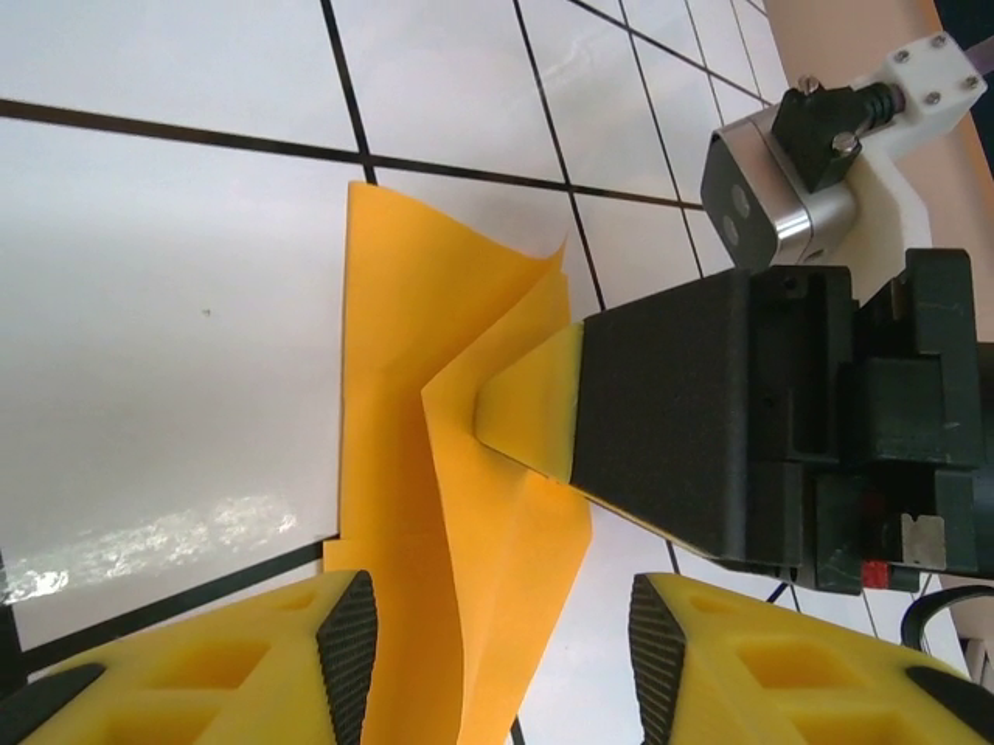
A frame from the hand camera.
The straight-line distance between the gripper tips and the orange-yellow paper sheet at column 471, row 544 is 0.069 m.
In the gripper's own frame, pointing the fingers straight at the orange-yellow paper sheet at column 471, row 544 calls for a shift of 0.008 m to the left and 0.039 m down.
